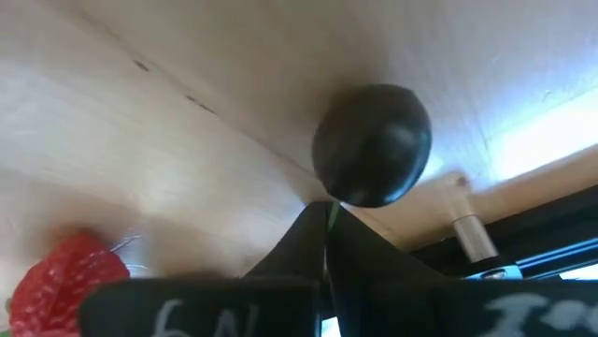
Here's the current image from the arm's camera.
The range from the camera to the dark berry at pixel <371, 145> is 66 mm.
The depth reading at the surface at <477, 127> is 85 mm.
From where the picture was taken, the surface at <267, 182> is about 86 mm away.
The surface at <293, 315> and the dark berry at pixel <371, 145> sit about 40 mm from each other.
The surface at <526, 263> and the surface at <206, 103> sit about 158 mm from each other.
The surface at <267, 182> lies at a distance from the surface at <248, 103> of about 29 mm.
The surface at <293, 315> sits 36 mm from the camera.
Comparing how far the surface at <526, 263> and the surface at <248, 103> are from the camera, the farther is the surface at <526, 263>.
